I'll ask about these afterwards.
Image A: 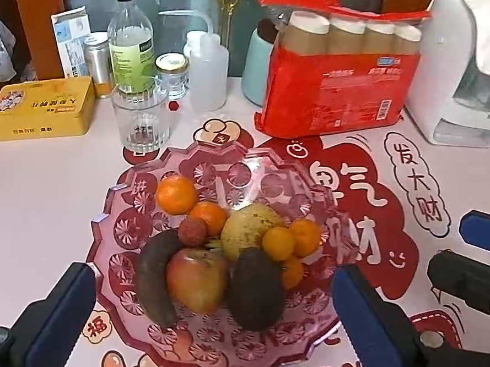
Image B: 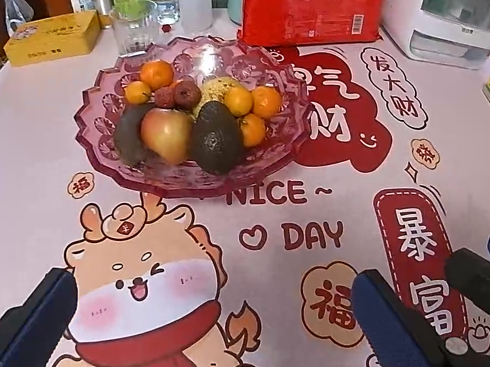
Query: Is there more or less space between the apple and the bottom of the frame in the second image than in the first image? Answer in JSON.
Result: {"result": "more"}
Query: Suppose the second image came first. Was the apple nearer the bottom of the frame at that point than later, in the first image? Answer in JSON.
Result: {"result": "no"}
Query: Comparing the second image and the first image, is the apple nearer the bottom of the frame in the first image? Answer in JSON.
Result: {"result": "yes"}
